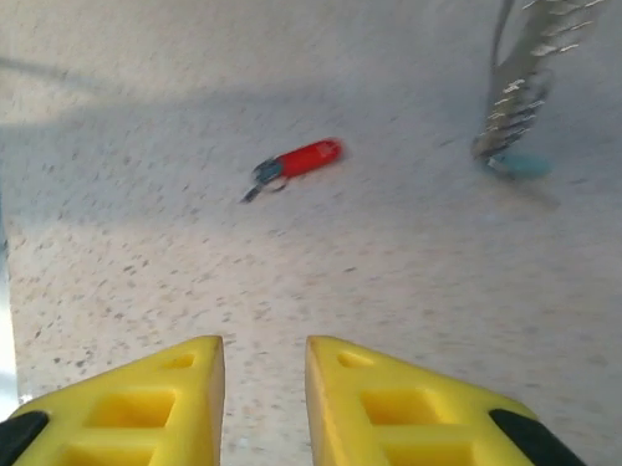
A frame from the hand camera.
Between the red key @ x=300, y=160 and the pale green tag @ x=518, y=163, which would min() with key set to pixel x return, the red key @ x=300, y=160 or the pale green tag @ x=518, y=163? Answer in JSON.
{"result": "the red key"}
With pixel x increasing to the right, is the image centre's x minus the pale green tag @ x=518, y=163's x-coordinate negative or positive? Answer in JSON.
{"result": "negative"}
